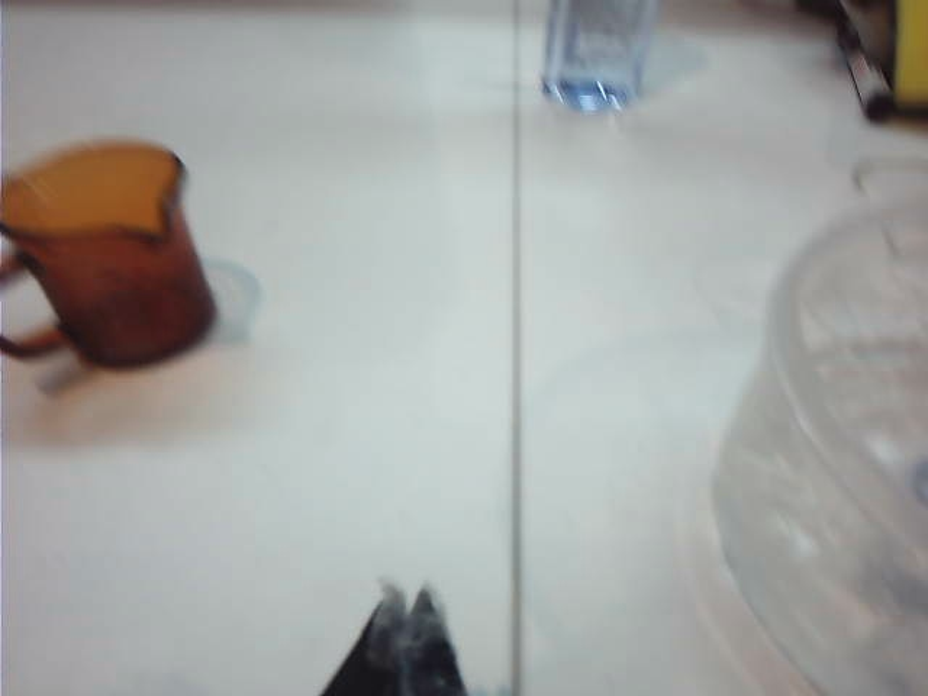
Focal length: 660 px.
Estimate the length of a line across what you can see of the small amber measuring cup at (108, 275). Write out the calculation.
Real size ≈ 7.8 cm
Edge pixels: (108, 141), (108, 367)
Size in pixels = 367 - 141 = 226 px
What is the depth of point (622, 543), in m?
0.191
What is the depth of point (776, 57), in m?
0.461
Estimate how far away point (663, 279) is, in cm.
28.1
